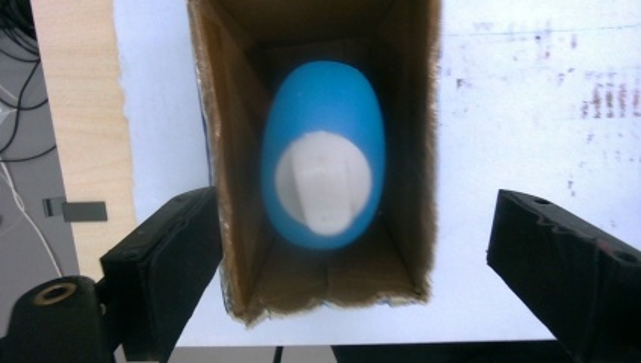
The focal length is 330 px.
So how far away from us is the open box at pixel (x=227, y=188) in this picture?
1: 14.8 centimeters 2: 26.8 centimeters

1: 14.8 centimeters

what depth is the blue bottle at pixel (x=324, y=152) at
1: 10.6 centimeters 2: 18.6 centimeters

1: 10.6 centimeters

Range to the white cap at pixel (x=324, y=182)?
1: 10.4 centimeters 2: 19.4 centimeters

1: 10.4 centimeters

